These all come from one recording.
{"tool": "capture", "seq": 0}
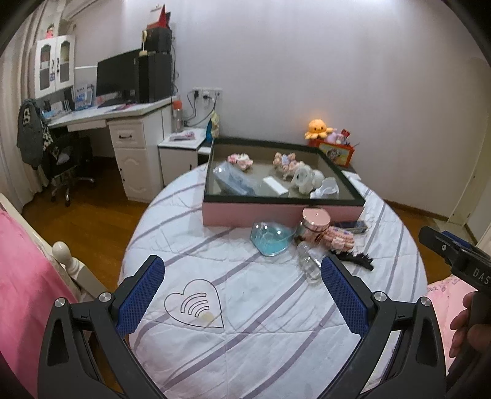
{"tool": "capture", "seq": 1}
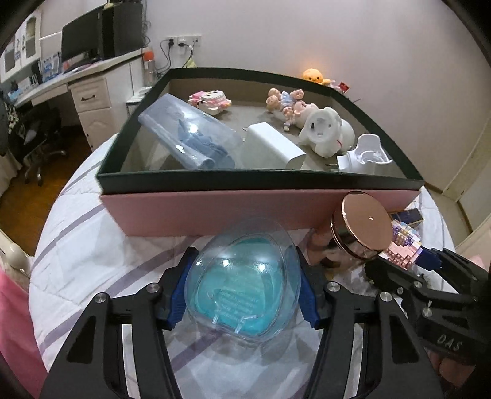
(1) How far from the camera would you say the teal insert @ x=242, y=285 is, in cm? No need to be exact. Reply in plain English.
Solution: Roughly 9cm from the viewpoint.
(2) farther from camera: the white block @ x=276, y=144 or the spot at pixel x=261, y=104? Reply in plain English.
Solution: I think the spot at pixel x=261, y=104.
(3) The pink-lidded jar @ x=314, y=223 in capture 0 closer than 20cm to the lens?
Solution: no
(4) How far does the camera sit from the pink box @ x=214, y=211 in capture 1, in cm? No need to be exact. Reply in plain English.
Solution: 11cm, roughly.
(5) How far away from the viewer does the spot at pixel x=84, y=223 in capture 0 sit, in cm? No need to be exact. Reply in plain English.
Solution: Depth: 109cm.
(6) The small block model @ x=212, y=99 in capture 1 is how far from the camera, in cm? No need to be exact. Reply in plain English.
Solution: I'd say 21cm.
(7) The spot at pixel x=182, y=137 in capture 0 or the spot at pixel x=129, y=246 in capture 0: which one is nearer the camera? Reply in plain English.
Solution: the spot at pixel x=129, y=246 in capture 0
